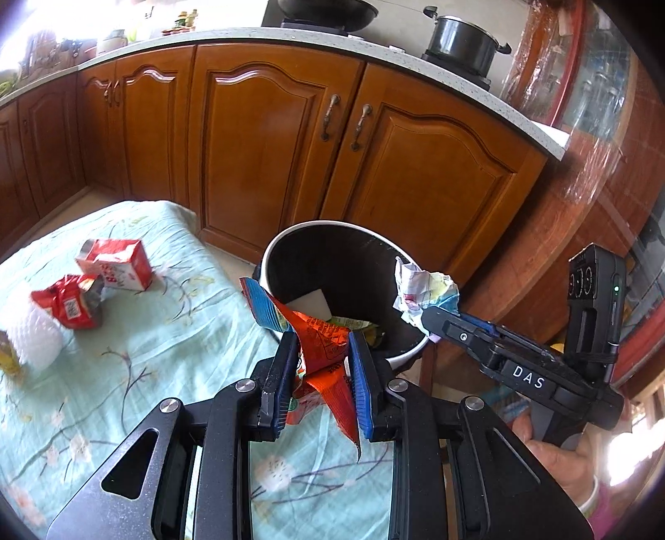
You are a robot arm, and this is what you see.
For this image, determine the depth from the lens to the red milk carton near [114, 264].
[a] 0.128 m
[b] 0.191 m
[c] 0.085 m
[b]
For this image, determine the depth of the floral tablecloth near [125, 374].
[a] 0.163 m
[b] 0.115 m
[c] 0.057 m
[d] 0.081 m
[a]
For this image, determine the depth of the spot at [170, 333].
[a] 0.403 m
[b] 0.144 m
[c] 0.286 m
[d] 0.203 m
[d]
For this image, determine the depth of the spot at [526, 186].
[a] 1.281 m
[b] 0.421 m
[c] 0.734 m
[b]
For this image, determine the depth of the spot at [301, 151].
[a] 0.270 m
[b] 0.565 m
[b]
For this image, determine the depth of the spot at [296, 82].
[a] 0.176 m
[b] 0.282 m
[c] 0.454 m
[c]
